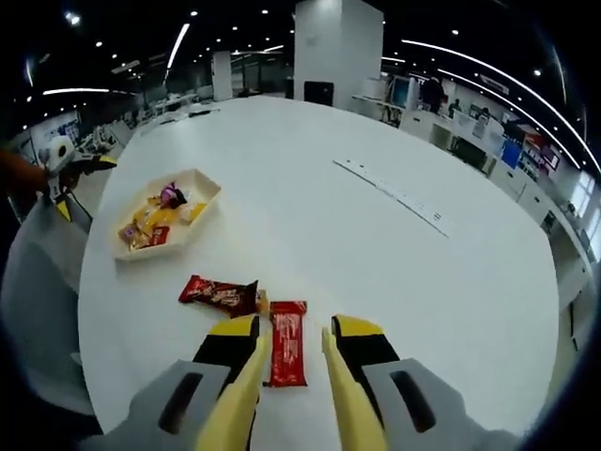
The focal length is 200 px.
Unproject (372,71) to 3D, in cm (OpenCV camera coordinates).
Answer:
(118.5, -249.5, 221.2)

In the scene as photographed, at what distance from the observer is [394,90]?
5.596 ft

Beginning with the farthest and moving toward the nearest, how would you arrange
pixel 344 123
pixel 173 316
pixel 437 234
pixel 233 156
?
1. pixel 344 123
2. pixel 233 156
3. pixel 437 234
4. pixel 173 316

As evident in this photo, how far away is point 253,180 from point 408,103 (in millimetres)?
2148

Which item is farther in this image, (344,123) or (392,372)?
(344,123)

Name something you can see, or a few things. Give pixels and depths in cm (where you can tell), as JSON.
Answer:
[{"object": "thin white strip", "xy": [390, 193], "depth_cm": 34.7}, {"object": "tray", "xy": [202, 178], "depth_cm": 31.8}, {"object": "pillar", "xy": [336, 47]}, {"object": "red snack bar", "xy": [286, 349], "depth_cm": 14.6}, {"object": "dark red bar", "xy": [218, 292], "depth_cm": 17.7}]

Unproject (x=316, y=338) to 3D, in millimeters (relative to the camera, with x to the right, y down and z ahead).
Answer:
(19, 101, 166)

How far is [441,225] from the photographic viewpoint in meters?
0.286

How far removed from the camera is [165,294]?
187mm

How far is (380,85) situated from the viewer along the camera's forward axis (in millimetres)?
1873

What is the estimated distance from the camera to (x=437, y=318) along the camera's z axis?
0.169 meters

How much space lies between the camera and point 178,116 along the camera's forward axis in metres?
0.995

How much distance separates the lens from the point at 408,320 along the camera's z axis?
0.569 feet

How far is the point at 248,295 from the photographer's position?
0.169 meters

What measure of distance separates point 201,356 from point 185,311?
5.70 inches

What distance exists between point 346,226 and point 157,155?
24.83 inches

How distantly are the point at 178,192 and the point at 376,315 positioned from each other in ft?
1.146

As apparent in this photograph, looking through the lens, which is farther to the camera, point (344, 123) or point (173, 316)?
point (344, 123)
